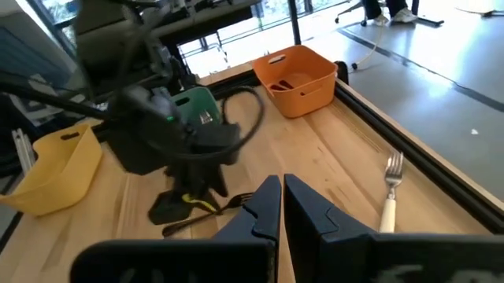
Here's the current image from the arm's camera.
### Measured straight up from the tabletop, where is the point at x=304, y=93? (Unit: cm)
5.9

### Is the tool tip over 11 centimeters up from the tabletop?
Yes.

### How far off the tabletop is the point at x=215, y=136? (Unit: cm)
15.1

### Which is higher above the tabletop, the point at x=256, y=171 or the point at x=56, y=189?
point at x=56, y=189

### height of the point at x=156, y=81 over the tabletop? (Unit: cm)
24.0

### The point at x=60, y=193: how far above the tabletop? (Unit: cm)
4.4

